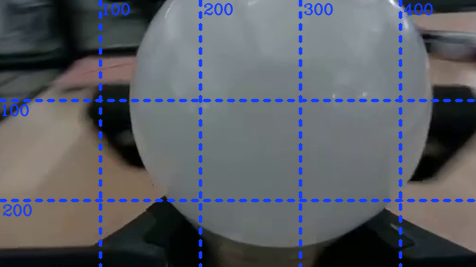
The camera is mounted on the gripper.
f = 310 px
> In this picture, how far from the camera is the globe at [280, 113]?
approximately 5.9 cm
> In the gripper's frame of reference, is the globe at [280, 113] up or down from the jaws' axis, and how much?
3.8 cm up
